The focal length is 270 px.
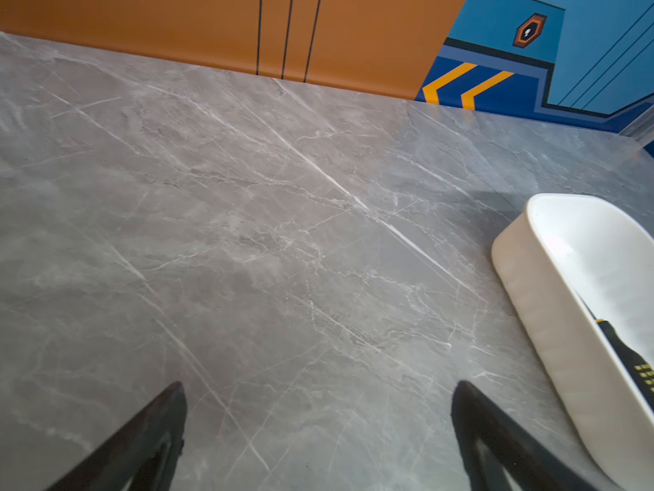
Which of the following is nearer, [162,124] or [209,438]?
[209,438]

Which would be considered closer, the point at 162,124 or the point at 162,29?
the point at 162,124

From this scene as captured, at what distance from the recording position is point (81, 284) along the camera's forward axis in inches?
7.63

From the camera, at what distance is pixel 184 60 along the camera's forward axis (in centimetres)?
37.5

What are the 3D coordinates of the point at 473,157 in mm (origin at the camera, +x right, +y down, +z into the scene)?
(220, -123, 412)

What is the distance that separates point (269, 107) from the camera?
34.8cm

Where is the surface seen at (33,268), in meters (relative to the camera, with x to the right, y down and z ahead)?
(-0.206, 0.015, 0.191)

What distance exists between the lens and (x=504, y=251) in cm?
28.7

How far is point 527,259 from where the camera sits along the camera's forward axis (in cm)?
25.8

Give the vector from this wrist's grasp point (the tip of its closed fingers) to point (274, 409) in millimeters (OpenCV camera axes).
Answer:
(-34, 54, 92)

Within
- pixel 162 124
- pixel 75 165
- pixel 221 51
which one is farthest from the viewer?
pixel 221 51

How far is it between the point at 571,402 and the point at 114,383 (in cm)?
34.1

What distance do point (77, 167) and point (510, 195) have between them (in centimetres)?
50.0

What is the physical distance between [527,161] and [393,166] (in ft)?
0.868

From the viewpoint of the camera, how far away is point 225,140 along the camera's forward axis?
0.299 m

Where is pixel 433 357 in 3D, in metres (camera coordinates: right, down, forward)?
(0.090, 0.089, 0.236)

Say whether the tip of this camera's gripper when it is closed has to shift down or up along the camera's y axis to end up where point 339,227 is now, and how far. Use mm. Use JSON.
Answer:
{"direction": "up", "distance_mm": 67}

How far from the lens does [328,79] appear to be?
17.24 inches

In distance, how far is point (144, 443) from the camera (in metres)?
0.071

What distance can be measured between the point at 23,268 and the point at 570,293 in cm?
40.7

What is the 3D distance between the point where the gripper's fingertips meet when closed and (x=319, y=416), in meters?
0.115

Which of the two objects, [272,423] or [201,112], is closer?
[272,423]

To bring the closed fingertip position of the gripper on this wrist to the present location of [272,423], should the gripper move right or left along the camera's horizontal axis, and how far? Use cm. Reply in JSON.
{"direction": "left", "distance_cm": 3.4}

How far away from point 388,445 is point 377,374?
4.3 cm

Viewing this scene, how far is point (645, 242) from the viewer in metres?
0.295

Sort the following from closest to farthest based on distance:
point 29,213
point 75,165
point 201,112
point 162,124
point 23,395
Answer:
1. point 23,395
2. point 29,213
3. point 75,165
4. point 162,124
5. point 201,112

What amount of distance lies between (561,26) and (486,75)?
116 mm
